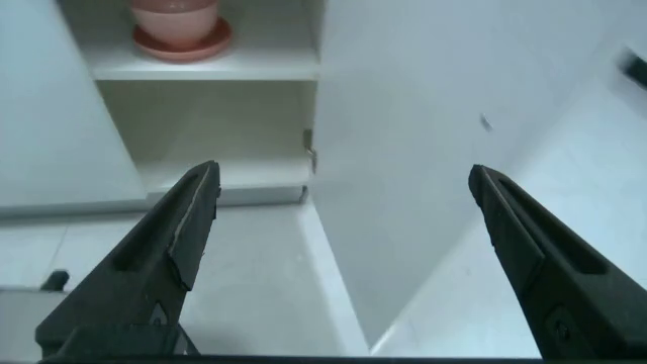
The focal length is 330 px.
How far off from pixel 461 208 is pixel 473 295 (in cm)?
58.1

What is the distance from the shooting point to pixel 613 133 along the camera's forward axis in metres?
1.203

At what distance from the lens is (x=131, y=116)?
2.830 feet

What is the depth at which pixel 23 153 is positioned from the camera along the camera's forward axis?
0.602 meters

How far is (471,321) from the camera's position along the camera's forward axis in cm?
72.5

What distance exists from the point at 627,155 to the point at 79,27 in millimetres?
1599

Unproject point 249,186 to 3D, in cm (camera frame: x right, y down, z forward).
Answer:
(-17.0, 1.1, 76.4)

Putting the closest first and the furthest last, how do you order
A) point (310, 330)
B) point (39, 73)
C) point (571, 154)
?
point (39, 73) → point (310, 330) → point (571, 154)

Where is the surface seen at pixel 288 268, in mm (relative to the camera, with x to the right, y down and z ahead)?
(-79, 202, 770)

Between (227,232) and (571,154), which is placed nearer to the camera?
(227,232)

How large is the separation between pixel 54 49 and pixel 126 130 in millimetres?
378

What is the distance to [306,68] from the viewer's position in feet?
1.890

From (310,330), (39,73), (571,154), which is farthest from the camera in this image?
(571,154)

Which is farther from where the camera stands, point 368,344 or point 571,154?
point 571,154

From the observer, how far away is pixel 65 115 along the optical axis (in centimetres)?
55.2

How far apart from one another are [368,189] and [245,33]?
403 millimetres

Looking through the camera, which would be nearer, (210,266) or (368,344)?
(368,344)

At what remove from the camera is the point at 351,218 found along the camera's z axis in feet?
1.825

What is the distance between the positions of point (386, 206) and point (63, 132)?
0.574 m

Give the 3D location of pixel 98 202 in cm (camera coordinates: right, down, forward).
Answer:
(-55.4, 5.2, 81.1)

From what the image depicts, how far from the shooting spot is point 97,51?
55.3cm

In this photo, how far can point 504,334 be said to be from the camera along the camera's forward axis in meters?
0.714

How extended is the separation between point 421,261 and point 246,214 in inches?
22.63
